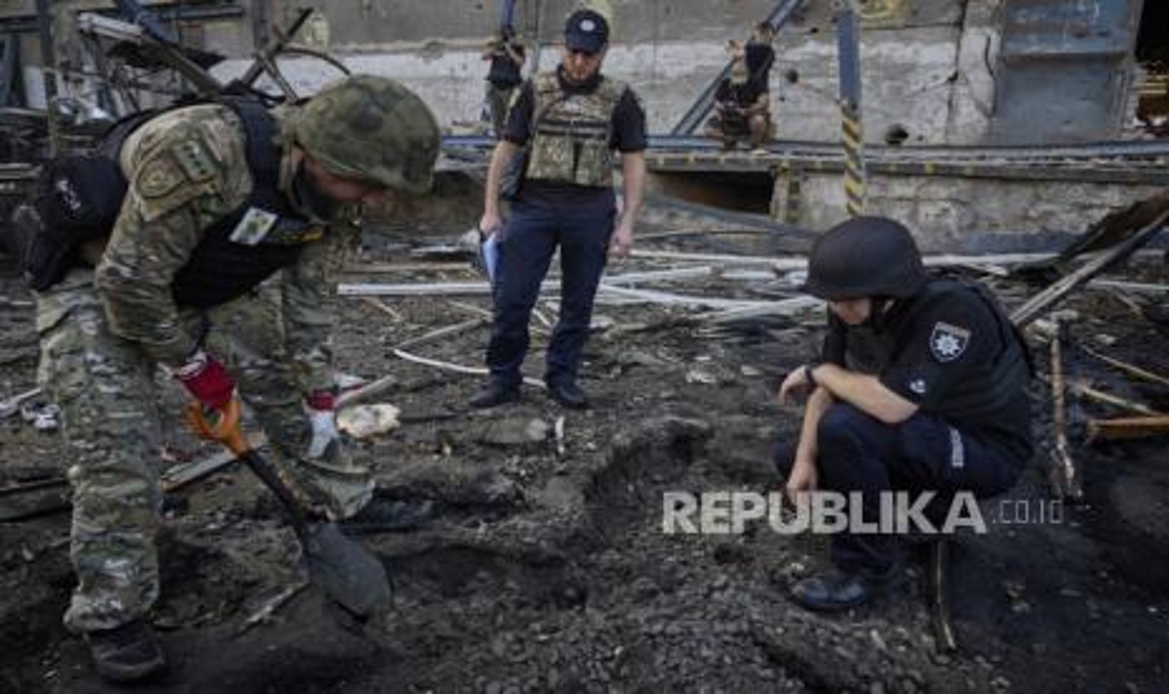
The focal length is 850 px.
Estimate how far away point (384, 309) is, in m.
6.305
